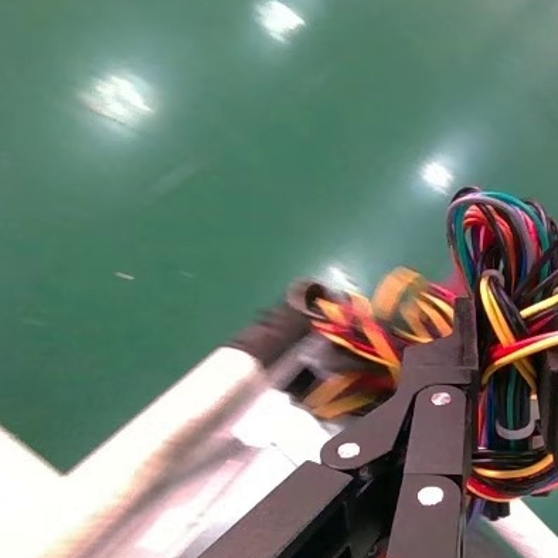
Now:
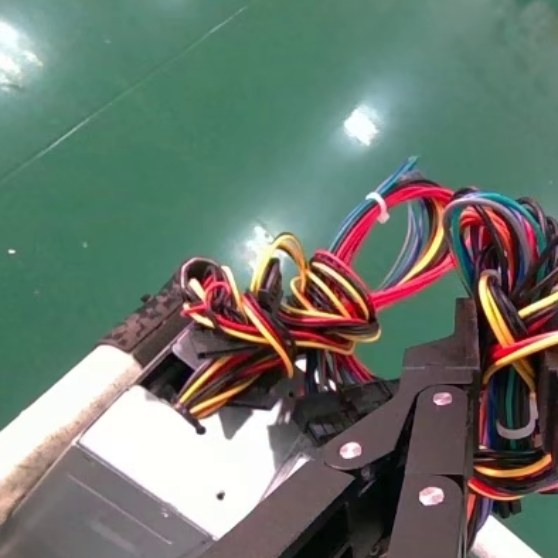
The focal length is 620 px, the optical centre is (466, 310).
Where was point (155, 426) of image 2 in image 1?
[267, 417]
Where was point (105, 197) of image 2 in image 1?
[206, 231]
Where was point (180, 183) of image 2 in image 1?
[273, 221]
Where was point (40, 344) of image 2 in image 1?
[139, 362]
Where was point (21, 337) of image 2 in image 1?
[125, 355]
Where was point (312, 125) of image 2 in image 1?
[395, 171]
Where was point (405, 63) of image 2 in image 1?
[486, 115]
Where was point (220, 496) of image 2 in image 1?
hidden
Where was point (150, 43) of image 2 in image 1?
[256, 94]
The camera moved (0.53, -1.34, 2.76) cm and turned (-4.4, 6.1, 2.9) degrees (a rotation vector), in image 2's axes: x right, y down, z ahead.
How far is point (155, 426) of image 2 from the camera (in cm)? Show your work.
Match in image 1: (267, 417)
Lens distortion: small
Without the rotation = (267, 417) rotated by (4.4, -6.1, -2.9) degrees = (199, 384)
Shift in x = 199 - 155 = 44 px
Pixels from centre = 199 - 466 = -267 px
Depth = (focal length × move right - pixels from centre × move ahead) / shift = (620 × 0.53 - (-267) × 2.76) / 44 = (328.6 - (-736.92)) / 44 = 1065.52 / 44 = 24.2 cm
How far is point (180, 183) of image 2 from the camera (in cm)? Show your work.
Match in image 1: (273, 221)
Lens distortion: small
Without the rotation = (273, 221) rotated by (4.4, -6.1, -2.9) degrees = (189, 179)
Shift in x = 189 - 180 = 9 px, too small to triangulate
Depth by eye ≈ 123.3 cm
